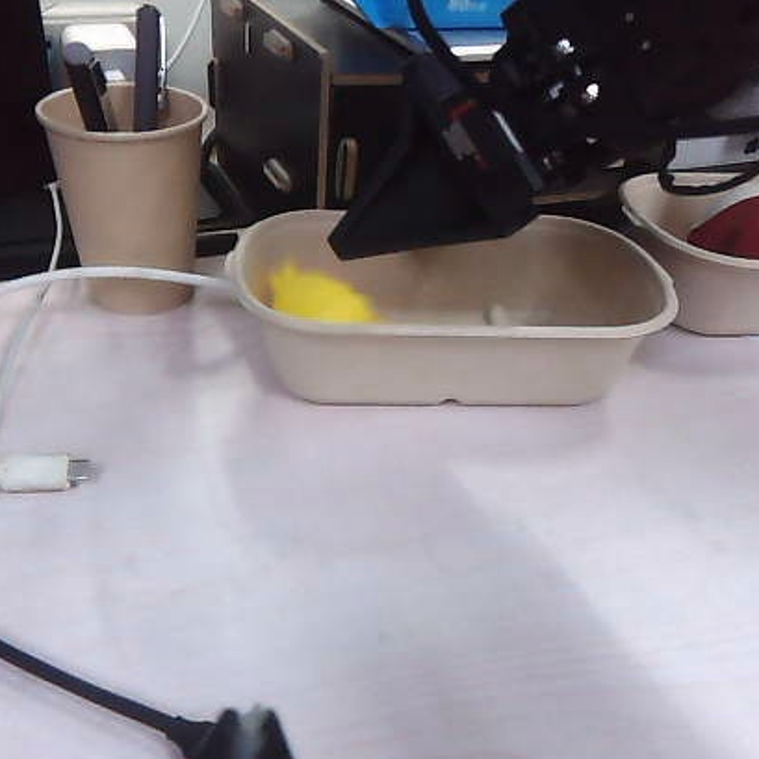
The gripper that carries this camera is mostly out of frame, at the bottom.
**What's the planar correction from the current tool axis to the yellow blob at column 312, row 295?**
It's 0.004 meters to the left and 0.067 meters down.

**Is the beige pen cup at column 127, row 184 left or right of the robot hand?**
Easy: left.

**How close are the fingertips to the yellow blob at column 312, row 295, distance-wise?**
My estimate: 0.308 meters.

